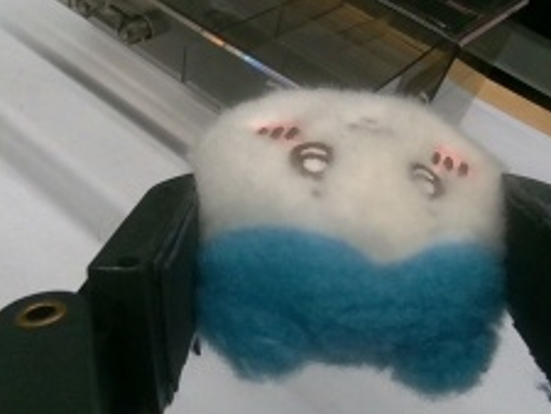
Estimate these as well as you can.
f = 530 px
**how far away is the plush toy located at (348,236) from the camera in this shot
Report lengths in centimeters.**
7.3 centimeters

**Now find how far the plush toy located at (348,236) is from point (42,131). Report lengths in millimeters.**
247 millimeters

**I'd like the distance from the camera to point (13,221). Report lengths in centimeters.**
23.6 centimeters

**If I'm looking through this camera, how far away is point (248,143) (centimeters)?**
8.7 centimeters

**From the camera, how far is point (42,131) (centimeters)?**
27.9 centimeters

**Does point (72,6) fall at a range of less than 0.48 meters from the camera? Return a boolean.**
true

